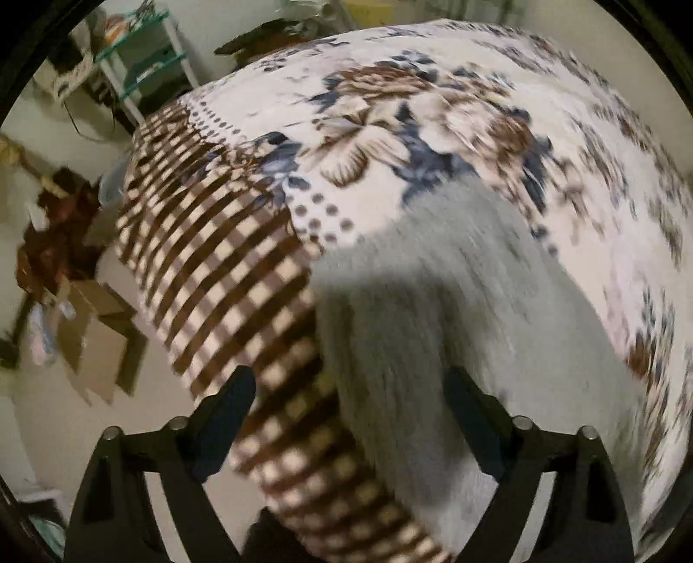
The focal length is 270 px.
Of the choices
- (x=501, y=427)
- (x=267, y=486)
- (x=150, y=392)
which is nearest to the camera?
(x=501, y=427)

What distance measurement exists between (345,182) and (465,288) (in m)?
0.155

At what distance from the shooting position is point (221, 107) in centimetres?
29.7

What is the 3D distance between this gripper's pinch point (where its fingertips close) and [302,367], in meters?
0.082

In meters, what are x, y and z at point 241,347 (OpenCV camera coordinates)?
(-0.092, 0.047, 0.206)

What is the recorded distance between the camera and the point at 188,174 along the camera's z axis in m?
0.259

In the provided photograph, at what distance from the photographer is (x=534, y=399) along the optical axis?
0.160 m

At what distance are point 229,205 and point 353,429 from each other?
0.777 ft

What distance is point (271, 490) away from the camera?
0.177m

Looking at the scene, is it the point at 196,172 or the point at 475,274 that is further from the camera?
the point at 196,172

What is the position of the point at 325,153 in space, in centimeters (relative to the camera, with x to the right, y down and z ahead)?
(-2.7, -14.8, 25.7)

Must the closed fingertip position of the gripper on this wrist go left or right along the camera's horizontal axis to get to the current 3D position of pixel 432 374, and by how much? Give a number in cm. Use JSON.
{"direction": "right", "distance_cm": 5.3}

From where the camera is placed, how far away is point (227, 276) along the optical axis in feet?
0.730

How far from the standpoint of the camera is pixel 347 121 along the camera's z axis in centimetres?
26.6

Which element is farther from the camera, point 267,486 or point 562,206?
point 562,206

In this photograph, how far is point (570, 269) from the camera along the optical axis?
22.3 cm

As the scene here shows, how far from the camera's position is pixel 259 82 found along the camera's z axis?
1.017ft

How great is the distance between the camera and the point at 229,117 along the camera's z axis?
11.33 inches

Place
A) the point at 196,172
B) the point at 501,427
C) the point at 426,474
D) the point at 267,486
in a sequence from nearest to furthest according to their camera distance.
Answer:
the point at 501,427, the point at 426,474, the point at 267,486, the point at 196,172

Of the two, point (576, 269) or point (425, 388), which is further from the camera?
point (576, 269)

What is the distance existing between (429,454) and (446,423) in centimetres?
2.5

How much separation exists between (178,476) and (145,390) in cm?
98.6

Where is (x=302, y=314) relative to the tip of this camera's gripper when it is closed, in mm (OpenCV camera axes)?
(-39, -16, 80)

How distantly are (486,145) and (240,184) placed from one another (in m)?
0.297

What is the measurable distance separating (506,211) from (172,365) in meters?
0.347

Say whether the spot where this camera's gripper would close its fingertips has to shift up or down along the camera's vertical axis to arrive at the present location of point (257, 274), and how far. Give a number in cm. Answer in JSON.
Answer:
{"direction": "up", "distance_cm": 4.9}

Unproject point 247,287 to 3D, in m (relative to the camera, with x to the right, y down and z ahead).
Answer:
(-0.090, -0.003, 0.218)
